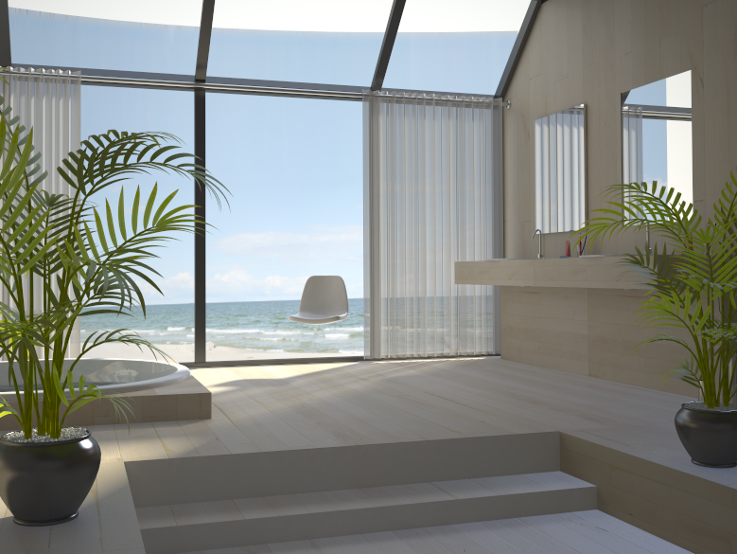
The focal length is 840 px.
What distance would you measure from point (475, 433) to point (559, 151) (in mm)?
3061

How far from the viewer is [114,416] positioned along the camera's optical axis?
3.84 m

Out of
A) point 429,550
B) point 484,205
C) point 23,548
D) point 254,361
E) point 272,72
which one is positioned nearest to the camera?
point 23,548

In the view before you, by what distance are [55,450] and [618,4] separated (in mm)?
4623

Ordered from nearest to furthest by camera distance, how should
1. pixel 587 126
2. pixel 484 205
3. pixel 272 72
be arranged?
1. pixel 587 126
2. pixel 484 205
3. pixel 272 72

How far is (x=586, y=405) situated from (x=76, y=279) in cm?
288

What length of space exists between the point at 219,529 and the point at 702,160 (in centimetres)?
339

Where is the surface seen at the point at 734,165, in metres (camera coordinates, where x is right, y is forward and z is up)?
(1.96, 4.53, 0.60)

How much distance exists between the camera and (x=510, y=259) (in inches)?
227

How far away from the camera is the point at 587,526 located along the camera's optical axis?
10.5 ft

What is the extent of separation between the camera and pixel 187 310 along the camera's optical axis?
16.2 m

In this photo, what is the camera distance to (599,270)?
15.7 ft

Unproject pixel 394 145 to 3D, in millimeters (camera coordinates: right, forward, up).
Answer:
(198, 6499, 1023)

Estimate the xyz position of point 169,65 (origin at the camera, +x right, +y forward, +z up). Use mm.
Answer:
(-3866, 16087, 4105)

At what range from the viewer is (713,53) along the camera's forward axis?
4660 millimetres

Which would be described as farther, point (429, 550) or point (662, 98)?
point (662, 98)

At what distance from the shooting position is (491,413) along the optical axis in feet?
13.6

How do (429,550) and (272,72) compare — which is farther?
(272,72)

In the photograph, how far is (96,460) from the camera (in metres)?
2.35

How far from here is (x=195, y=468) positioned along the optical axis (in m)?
3.16

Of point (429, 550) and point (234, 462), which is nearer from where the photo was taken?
point (429, 550)

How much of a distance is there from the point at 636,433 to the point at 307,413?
1.53 meters

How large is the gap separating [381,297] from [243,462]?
11.1 ft
